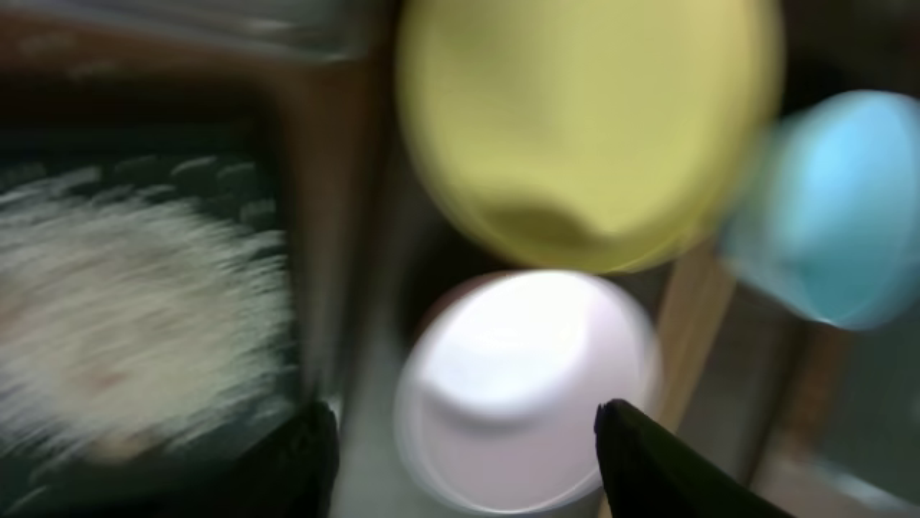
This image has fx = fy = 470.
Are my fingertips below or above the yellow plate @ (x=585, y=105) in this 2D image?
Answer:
below
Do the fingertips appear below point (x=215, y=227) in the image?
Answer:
yes
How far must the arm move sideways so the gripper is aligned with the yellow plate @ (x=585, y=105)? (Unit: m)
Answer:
0.063 m right
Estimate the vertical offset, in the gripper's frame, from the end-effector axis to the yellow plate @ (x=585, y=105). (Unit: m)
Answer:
0.038 m up
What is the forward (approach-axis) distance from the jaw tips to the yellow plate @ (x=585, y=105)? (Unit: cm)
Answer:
~17.7 cm
